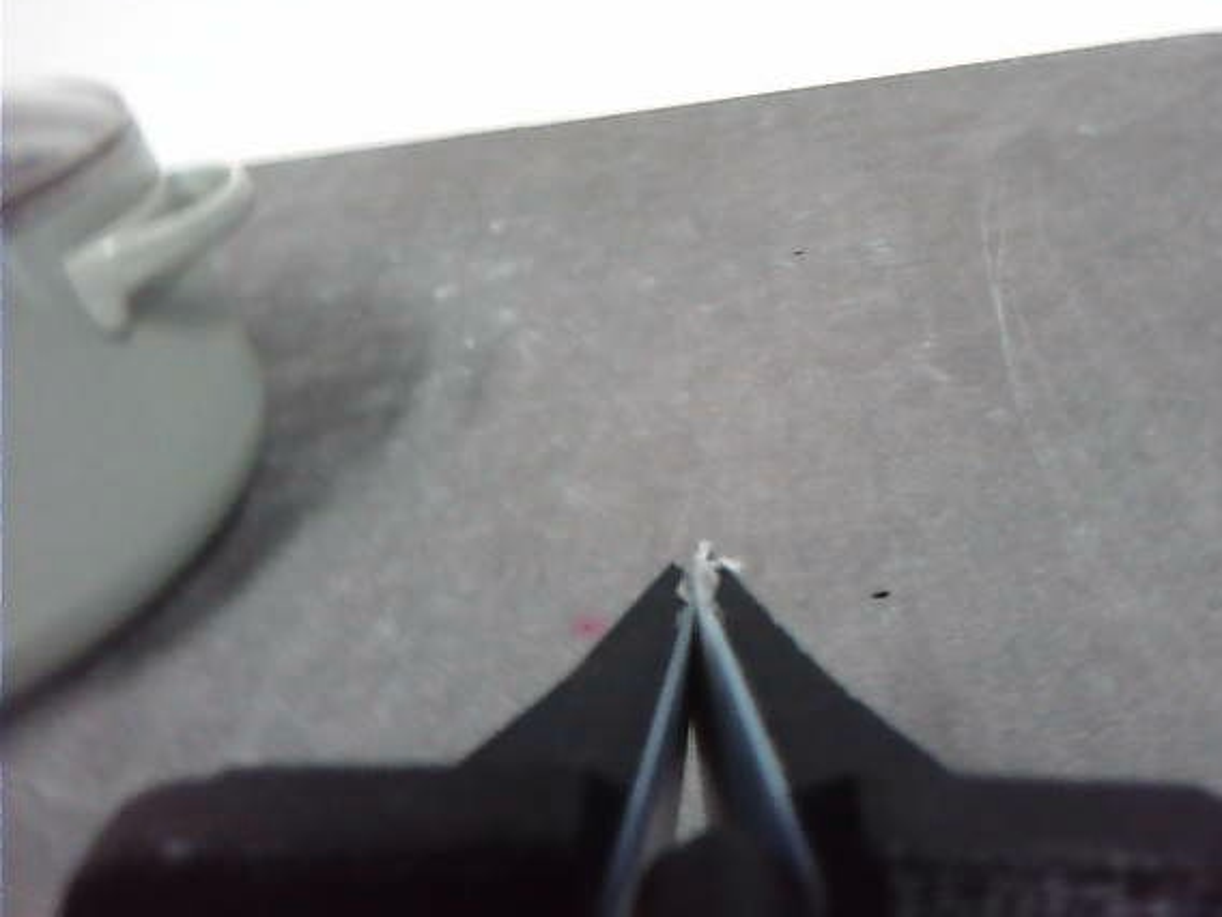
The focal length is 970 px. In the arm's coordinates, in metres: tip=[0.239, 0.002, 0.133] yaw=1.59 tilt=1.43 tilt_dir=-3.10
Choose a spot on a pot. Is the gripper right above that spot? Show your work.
Pot: at (106, 403)
Going straight down, the gripper lands: below the image
Offset right in the image ≈ -0.182 m
Offset up in the image ≈ 0.156 m
Image right, in the arm's axes = (cos(yaw), sin(yaw)) = (cos(1.59), sin(1.59)) = (-0.019, 1.000)
Image up, in the arm's axes = (-sin(yaw), cos(yaw)) = (-1.000, -0.019)
Move = offset right × image right + offset up × image up = -0.182 × (-0.019, 1.000) + 0.156 × (-1.000, -0.019) = (-0.153, -0.185) m
Goal = tip + move = (0.239, 0.002) + (-0.153, -0.185) = (0.086, -0.183) m
Length of the move = √((-0.153)² + (-0.185)²) = 0.240 m
Lined up (within 0.02 m)? 0.240 ≥ 0.02, so no
